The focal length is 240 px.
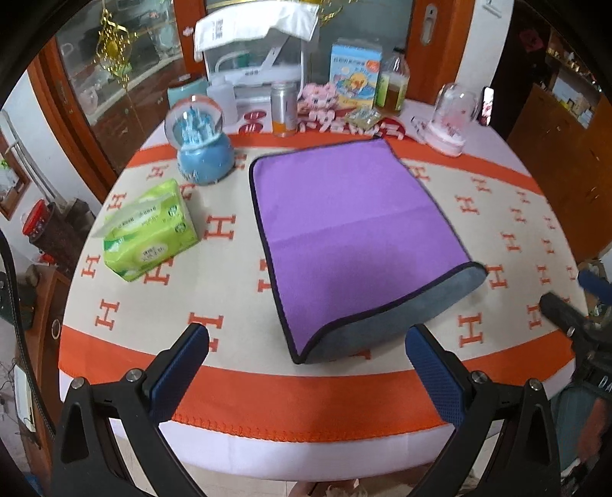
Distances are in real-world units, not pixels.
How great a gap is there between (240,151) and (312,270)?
0.288 metres

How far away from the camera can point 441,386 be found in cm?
7.2

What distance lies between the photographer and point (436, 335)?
251mm

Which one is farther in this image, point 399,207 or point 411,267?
point 399,207

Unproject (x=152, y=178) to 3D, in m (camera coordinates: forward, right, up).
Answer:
(0.386, -0.309, 0.163)

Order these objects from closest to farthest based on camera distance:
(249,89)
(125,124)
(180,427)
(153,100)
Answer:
(180,427)
(249,89)
(125,124)
(153,100)

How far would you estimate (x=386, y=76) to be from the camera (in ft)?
1.377

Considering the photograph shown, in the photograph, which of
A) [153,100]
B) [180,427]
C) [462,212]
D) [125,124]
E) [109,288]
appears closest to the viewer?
[180,427]

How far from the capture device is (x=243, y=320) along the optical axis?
26.1cm

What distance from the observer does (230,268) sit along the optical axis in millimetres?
293

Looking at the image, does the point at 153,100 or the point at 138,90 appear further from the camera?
the point at 153,100

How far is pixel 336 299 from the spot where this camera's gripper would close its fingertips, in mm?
146

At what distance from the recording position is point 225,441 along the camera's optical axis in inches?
7.46

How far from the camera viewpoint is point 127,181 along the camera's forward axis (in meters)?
0.389

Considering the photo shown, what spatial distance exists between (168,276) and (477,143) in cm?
82.0

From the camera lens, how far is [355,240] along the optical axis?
31.0cm

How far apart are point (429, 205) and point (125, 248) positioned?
0.457m

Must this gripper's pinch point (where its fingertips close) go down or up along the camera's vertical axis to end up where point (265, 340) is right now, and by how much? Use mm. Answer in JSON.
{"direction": "down", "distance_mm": 56}

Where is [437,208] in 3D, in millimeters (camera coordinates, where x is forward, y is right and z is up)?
(346, 225, 85)

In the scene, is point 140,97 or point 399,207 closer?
point 399,207

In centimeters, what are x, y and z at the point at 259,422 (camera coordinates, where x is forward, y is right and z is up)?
(20.5, -4.8, -17.4)

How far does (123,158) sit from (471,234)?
1475 mm

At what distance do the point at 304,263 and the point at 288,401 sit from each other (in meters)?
0.166

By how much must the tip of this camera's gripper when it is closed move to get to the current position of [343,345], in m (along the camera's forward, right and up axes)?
(0.100, 0.041, -0.055)

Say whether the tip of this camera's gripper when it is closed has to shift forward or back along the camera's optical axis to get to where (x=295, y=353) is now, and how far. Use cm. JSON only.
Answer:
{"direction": "forward", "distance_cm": 10.7}

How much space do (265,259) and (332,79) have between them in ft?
1.664

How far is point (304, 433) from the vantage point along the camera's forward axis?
7.85 inches
